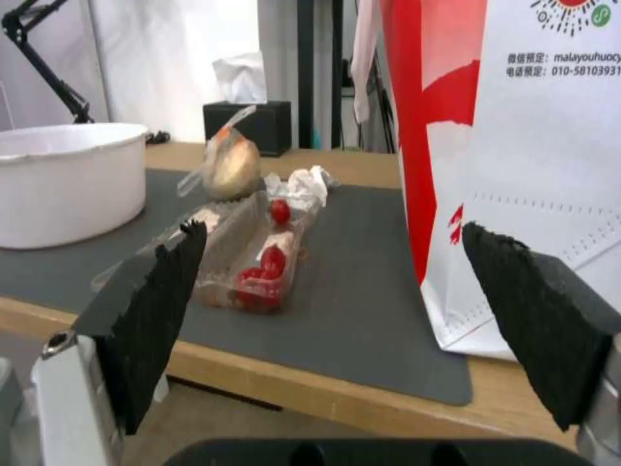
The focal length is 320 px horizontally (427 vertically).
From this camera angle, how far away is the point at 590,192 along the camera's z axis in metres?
0.193

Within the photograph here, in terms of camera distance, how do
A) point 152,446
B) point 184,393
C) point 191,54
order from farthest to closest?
point 184,393, point 152,446, point 191,54

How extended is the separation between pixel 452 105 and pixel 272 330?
19.6 cm

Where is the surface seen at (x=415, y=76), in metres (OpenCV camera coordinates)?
(0.084, -0.094, 0.250)

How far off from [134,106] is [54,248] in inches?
29.91

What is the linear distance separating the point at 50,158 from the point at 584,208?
495mm

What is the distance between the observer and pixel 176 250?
0.097 m

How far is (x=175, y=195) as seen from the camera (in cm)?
54.1

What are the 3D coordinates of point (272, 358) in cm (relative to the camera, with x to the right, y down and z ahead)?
(-3.1, 7.6, 25.0)

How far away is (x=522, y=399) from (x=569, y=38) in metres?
0.179

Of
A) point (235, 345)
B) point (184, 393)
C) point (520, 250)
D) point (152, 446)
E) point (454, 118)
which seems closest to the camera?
point (520, 250)

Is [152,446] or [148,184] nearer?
[148,184]

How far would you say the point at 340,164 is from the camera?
28.82 inches

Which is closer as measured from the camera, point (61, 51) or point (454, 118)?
point (454, 118)

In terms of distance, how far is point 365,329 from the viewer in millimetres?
275

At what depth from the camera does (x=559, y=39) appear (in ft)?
0.609

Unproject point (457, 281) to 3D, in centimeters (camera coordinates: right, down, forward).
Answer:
(11.1, 2.8, 23.7)

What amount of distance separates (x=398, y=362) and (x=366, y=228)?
212 mm

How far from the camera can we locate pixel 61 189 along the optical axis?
0.369 meters

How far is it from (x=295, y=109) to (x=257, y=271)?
2.765ft

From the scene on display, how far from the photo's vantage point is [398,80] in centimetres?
28.0

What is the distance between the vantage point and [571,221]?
0.654 ft
